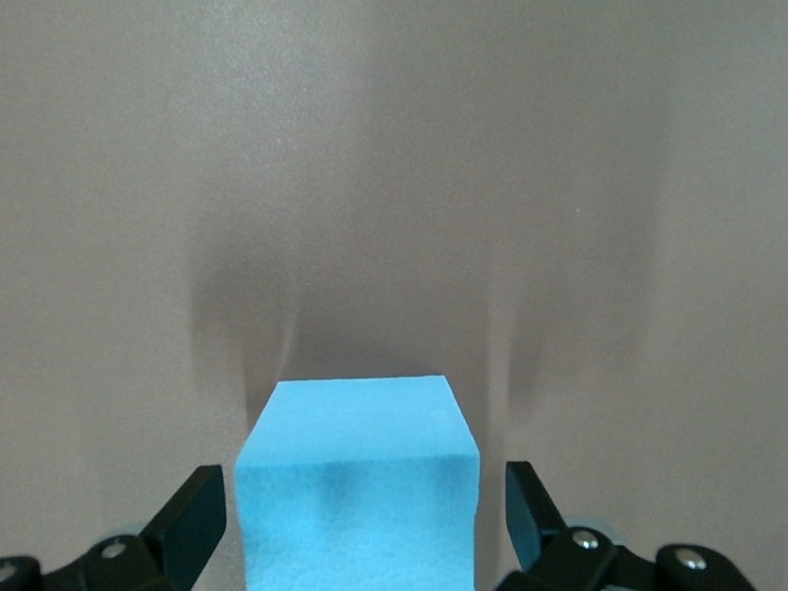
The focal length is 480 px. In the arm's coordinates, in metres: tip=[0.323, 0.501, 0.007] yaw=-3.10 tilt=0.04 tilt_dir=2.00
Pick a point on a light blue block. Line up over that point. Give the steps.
Light blue block: at (357, 470)
Spot straight below the gripper: (365, 471)
Gap right in the image ~ 0.001 m
Gap up in the image ~ 0.025 m
Image right, in the arm's axes = (cos(yaw), sin(yaw)) = (cos(-3.10), sin(-3.10)) = (-0.999, -0.042)
Image up, in the arm's axes = (-sin(yaw), cos(yaw)) = (0.042, -0.999)
Move = gap right * image right + gap up * image up = 0.001 * (-0.999, -0.042) + 0.025 * (0.042, -0.999) = (0.000, -0.025) m
Goal = tip + move = (0.323, 0.501) + (0.000, -0.025) = (0.323, 0.476) m
Distance to move = sqrt(0.000**2 + (-0.025)**2) = 0.025 m
Lined up before moving (within 0.02 m)? 0.025 >= 0.02, so no
